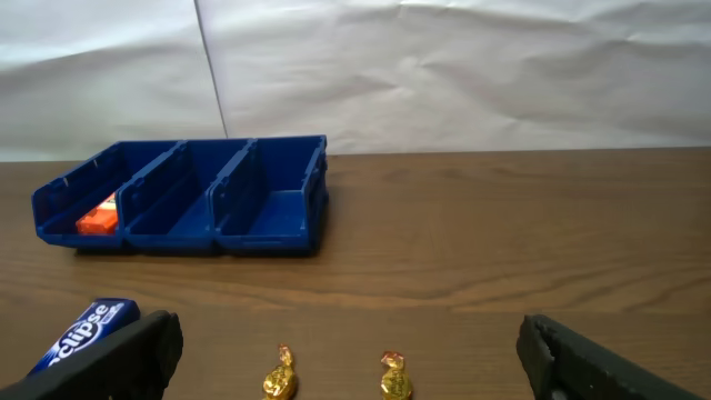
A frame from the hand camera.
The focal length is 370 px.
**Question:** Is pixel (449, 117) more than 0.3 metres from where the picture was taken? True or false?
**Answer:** true

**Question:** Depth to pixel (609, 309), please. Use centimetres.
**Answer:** approx. 30.8 centimetres

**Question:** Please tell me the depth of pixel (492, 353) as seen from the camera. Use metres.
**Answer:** approx. 0.279 metres

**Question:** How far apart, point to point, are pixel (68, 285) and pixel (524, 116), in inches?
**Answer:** approx. 24.7 inches

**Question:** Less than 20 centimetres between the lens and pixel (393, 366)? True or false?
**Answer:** false

